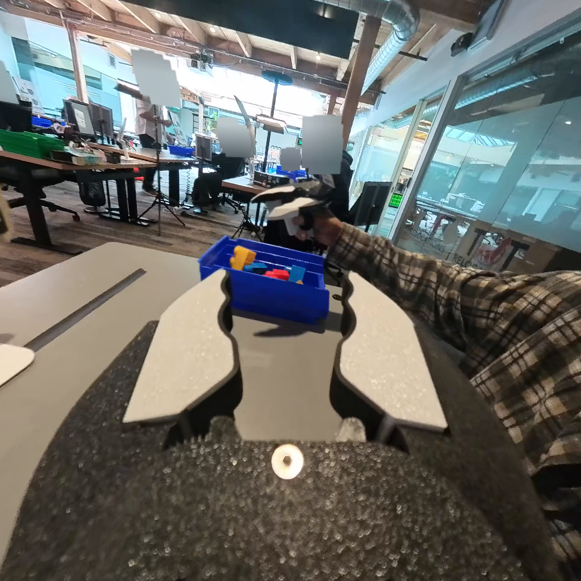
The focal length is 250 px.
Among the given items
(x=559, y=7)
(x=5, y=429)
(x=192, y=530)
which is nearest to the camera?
(x=192, y=530)

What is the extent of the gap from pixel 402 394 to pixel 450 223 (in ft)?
11.71

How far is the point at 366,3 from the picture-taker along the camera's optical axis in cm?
265.4

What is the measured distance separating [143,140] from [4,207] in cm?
397.6

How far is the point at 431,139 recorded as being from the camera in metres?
3.48

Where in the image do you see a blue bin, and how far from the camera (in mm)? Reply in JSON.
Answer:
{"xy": [282, 300], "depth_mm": 541}

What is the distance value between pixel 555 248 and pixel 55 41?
8759mm

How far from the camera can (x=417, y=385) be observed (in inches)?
2.73

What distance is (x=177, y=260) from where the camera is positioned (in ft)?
2.36

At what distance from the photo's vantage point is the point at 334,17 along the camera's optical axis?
309.7cm

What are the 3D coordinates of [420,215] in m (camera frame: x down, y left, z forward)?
(-1.070, -1.877, 3.607)

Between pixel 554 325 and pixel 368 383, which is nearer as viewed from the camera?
pixel 368 383

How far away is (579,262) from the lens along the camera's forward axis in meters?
1.61

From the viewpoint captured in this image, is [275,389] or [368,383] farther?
[275,389]

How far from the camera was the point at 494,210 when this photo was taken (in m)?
2.33

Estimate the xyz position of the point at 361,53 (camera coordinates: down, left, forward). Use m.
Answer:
(-2.904, -0.871, 3.076)

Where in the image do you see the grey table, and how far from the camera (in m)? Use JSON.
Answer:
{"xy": [90, 284], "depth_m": 0.535}

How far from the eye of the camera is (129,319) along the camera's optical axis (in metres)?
0.46

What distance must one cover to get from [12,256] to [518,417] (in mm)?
2875
